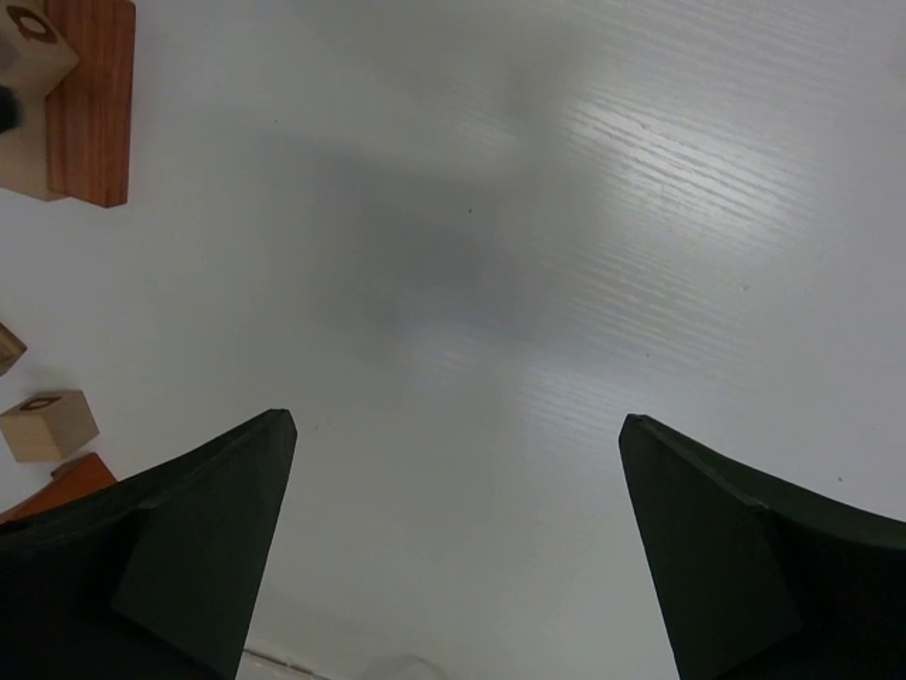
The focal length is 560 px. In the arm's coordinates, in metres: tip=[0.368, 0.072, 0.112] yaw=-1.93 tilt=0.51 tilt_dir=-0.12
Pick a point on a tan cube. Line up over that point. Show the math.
Tan cube: at (51, 424)
Where the gripper would land: (489, 296)
Offset right in the picture ≈ -0.236 m
Offset up in the picture ≈ -0.072 m
Picture right, in the arm's axes = (cos(yaw), sin(yaw)) = (cos(-1.93), sin(-1.93)) = (-0.352, -0.936)
Picture up, in the arm's axes = (-sin(yaw), cos(yaw)) = (0.936, -0.352)
Move = offset right · picture right + offset up · picture up = -0.236 · (-0.352, -0.936) + (-0.072) · (0.936, -0.352) = (0.016, 0.246) m
Goal = tip + move = (0.368, 0.072) + (0.016, 0.246) = (0.384, 0.318) m
Length of the move = √(0.016² + 0.246²) = 0.247 m
Lined up before moving (within 0.02 m)? 0.247 ≥ 0.02, so no
